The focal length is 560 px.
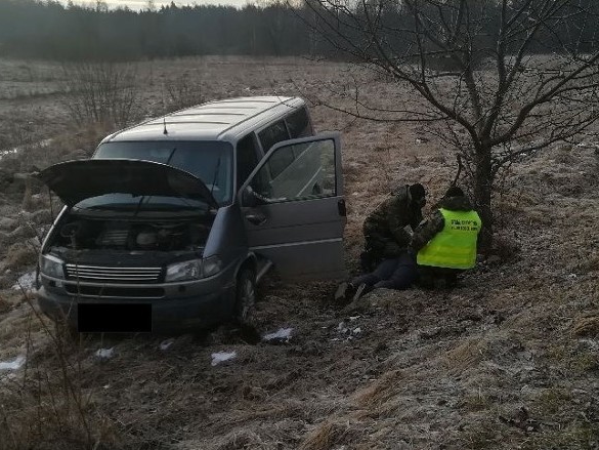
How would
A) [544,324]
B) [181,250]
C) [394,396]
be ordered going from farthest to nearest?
1. [181,250]
2. [544,324]
3. [394,396]

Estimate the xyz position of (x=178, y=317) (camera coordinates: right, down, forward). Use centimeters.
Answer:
(-103, 78, 474)

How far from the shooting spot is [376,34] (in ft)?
16.6

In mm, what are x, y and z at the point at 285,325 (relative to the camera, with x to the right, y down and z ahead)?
(-136, 954, 5287)

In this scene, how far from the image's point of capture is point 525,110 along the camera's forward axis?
5396 mm

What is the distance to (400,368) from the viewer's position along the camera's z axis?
13.1 ft

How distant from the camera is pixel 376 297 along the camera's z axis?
18.2 feet

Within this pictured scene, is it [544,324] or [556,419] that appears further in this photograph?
[544,324]

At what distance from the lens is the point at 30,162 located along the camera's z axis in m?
12.6

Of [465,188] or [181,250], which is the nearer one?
[181,250]

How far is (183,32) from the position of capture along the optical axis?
20090 mm

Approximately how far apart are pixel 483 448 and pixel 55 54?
1539 centimetres

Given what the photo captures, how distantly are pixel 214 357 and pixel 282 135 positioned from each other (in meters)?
3.12

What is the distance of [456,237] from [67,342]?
3.76 m

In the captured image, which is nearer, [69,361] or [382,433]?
[382,433]

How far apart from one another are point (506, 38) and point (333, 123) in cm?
1231

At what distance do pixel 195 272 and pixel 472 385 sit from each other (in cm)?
250

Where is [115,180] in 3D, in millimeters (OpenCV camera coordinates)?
(-1694, -405, 5131)

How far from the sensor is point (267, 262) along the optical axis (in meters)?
5.66

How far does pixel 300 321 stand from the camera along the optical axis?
17.5 feet

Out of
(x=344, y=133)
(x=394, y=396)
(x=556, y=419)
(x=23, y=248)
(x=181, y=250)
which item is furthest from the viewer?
(x=344, y=133)

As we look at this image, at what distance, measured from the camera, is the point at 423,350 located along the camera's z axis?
4.23 m

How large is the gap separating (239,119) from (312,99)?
3.00 feet
